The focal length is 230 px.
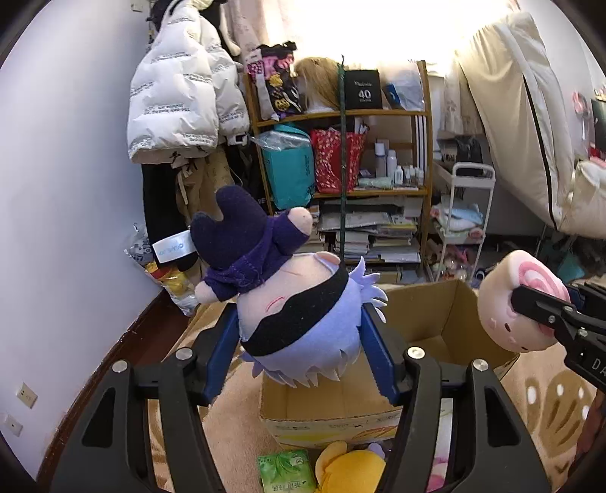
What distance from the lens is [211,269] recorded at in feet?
0.351

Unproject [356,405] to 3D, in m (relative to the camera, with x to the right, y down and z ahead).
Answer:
(0.069, 0.192, 0.232)

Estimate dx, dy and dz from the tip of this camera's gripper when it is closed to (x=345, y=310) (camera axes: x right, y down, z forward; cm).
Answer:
(2.0, -0.7, -3.2)

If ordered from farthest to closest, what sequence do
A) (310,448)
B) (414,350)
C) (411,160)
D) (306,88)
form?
(411,160)
(306,88)
(310,448)
(414,350)

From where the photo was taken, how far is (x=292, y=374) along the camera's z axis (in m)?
0.101

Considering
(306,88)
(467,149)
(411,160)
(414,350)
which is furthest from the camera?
(411,160)

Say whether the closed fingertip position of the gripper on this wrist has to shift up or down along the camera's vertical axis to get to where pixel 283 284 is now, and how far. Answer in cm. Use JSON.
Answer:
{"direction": "up", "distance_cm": 1.8}

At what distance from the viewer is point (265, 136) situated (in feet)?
2.574

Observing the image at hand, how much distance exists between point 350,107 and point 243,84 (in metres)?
0.414

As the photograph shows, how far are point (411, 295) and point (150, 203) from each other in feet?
2.919

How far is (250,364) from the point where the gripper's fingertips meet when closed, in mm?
236

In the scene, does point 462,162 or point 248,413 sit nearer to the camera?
point 248,413

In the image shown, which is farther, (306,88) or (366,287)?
(306,88)

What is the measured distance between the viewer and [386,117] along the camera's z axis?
3.067ft

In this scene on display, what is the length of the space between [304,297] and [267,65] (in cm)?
87.1

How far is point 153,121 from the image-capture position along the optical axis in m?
0.463

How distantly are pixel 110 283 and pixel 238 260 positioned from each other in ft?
3.429

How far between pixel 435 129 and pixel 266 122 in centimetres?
79.8

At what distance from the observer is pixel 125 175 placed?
0.795 m

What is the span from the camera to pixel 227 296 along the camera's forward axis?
10.9cm

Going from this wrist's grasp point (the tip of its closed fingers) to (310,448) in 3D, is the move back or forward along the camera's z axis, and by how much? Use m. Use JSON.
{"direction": "forward", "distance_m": 0.058}

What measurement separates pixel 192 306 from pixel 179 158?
673 mm

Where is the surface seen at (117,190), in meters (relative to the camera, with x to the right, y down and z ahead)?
(-0.795, -0.247, 0.769)

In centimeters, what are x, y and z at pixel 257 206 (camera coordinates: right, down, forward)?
(-1.9, -1.9, 10.4)

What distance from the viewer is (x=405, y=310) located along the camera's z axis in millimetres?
270

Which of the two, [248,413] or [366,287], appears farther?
[248,413]

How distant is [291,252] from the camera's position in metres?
0.107
